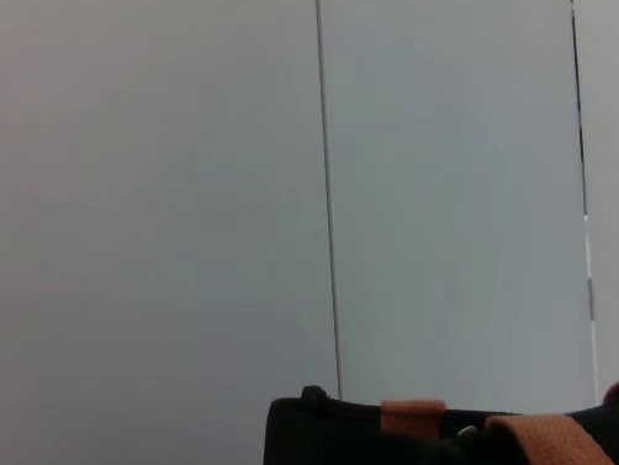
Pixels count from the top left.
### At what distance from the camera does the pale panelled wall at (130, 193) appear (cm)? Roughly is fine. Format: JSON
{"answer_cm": 35}

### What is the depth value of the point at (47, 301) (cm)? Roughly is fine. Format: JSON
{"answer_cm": 32}

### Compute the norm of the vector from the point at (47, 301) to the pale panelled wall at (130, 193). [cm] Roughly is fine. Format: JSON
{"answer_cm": 7}

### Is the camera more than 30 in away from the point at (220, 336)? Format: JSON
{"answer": false}

